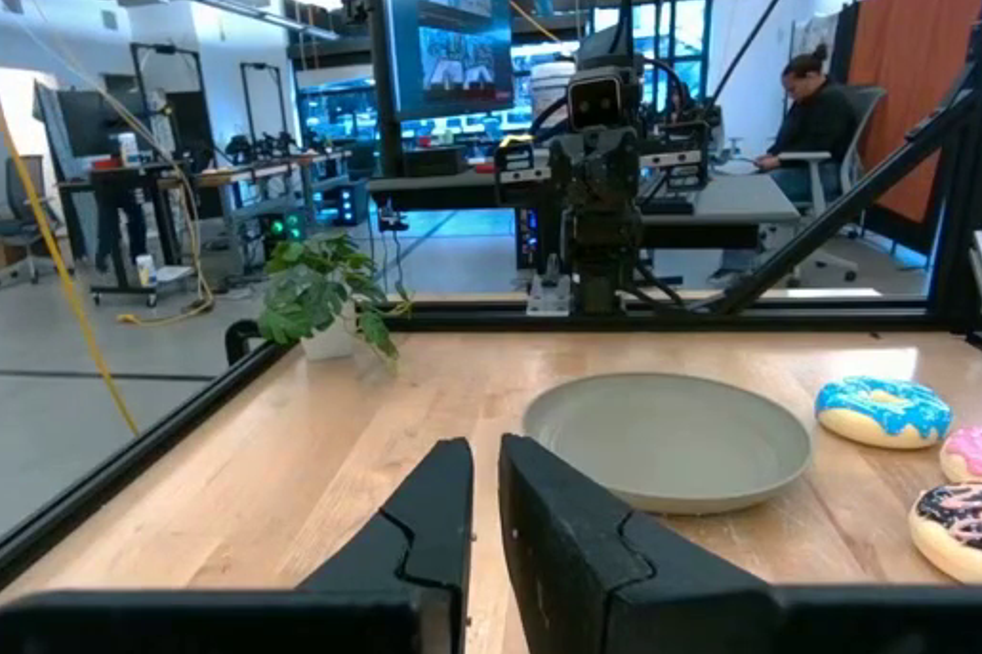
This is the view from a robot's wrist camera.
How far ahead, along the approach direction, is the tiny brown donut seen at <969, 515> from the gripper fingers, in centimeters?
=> 18 cm.
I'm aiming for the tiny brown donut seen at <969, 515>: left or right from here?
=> Right, that's it.
